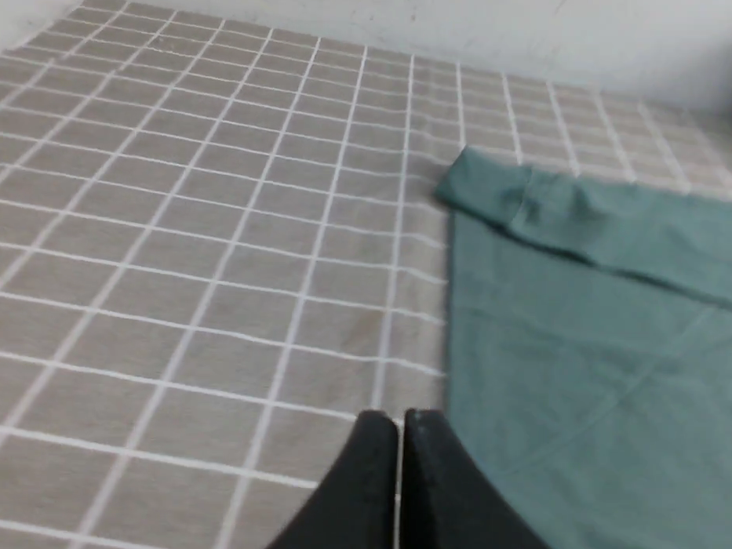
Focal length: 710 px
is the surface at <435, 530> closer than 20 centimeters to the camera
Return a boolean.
True
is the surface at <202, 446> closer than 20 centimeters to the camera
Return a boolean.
False
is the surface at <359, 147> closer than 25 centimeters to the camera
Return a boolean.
False
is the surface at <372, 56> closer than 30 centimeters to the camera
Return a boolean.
False
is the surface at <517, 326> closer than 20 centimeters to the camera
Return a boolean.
False
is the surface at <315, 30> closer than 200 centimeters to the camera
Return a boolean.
True
